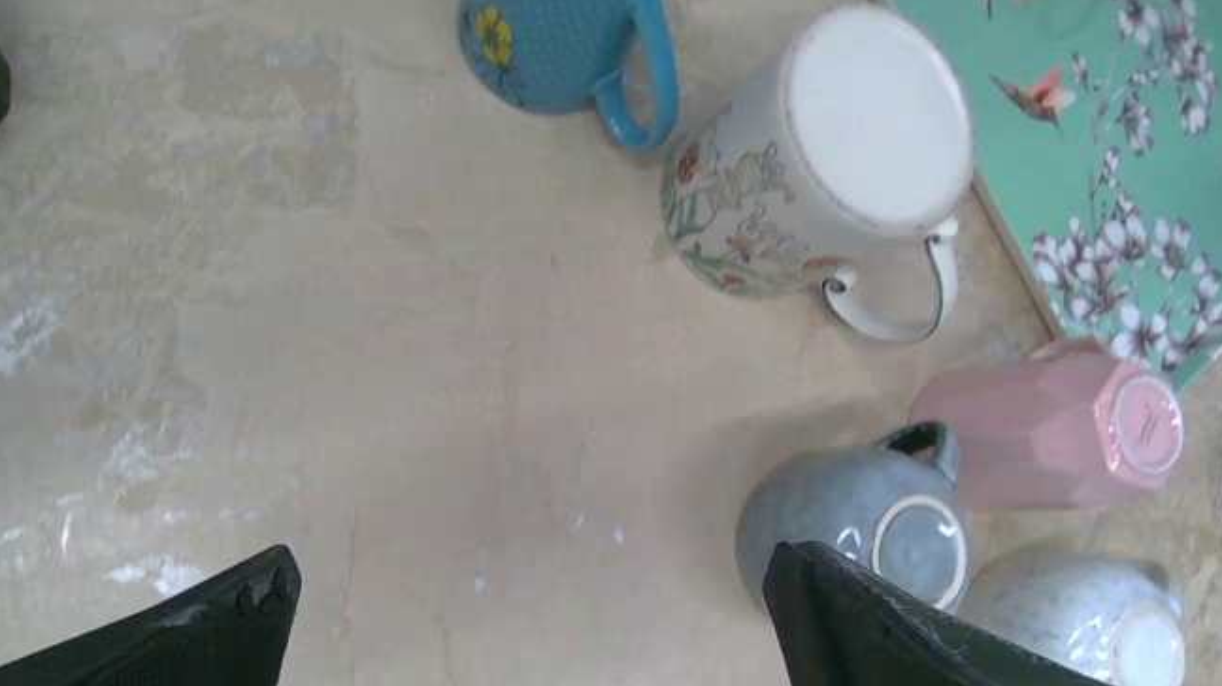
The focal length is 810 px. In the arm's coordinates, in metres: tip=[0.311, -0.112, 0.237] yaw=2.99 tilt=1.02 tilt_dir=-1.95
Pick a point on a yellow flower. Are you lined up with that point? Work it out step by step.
Yellow flower: at (495, 34)
Going straight down, the gripper lands at: (395, 550)
Offset right in the image ≈ 0.027 m
Offset up in the image ≈ 0.225 m
Image right, in the arm's axes = (cos(yaw), sin(yaw)) = (cos(2.99), sin(2.99)) = (-0.989, 0.151)
Image up, in the arm's axes = (-sin(yaw), cos(yaw)) = (-0.151, -0.989)
Move = offset right · image right + offset up · image up = 0.027 · (-0.989, 0.151) + 0.225 · (-0.151, -0.989) = (-0.061, -0.218) m
Target = tip + move = (0.311, -0.112) + (-0.061, -0.218) = (0.250, -0.330) m
Length of the move = √((-0.061)² + (-0.218)²) = 0.226 m
Lined up (within 0.02 m)? 0.226 ≥ 0.02, so no
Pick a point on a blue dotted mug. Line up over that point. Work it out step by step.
Blue dotted mug: at (555, 19)
Going straight down, the gripper lands at: (395, 550)
Offset right in the image ≈ 0.046 m
Offset up in the image ≈ 0.217 m
Image right, in the arm's axes = (cos(yaw), sin(yaw)) = (cos(2.99), sin(2.99)) = (-0.989, 0.151)
Image up, in the arm's axes = (-sin(yaw), cos(yaw)) = (-0.151, -0.989)
Move = offset right · image right + offset up · image up = 0.046 · (-0.989, 0.151) + 0.217 · (-0.151, -0.989) = (-0.078, -0.208) m
Target = tip + move = (0.311, -0.112) + (-0.078, -0.208) = (0.233, -0.320) m
Length of the move = √((-0.078)² + (-0.208)²) = 0.222 m
Lined up before the move (within 0.02 m)? 0.222 ≥ 0.02, so no
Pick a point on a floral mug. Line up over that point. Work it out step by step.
Floral mug: at (823, 172)
Going straight down, the gripper lands at: (395, 550)
Offset right in the image ≈ 0.145 m
Offset up in the image ≈ 0.150 m
Image right, in the arm's axes = (cos(yaw), sin(yaw)) = (cos(2.99), sin(2.99)) = (-0.989, 0.151)
Image up, in the arm's axes = (-sin(yaw), cos(yaw)) = (-0.151, -0.989)
Move = offset right · image right + offset up · image up = 0.145 · (-0.989, 0.151) + 0.150 · (-0.151, -0.989) = (-0.166, -0.126) m
Target = tip + move = (0.311, -0.112) + (-0.166, -0.126) = (0.145, -0.238) m
Length of the move = √((-0.166)² + (-0.126)²) = 0.208 m
Lined up before the move (within 0.02 m)? 0.208 ≥ 0.02, so no
